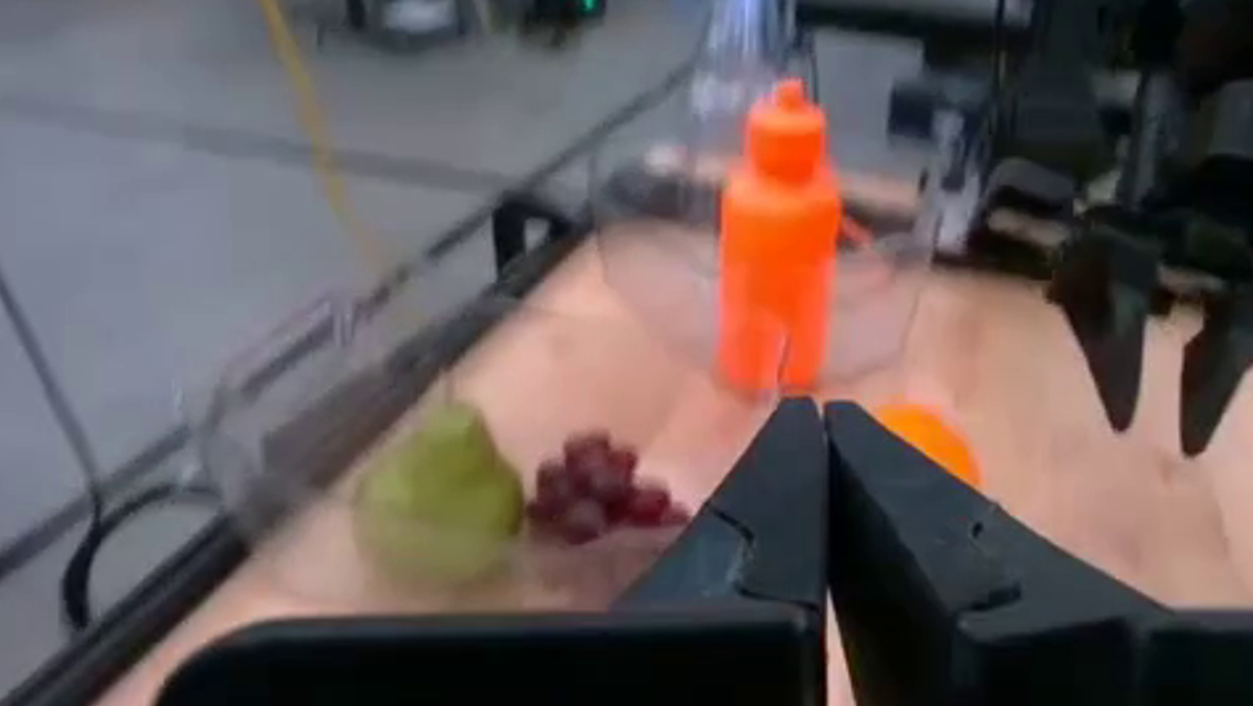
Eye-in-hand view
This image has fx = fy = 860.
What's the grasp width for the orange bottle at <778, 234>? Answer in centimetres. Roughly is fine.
7
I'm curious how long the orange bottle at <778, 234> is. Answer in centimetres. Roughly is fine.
18
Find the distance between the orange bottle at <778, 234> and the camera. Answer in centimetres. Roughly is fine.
50
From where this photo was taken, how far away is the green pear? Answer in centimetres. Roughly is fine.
38
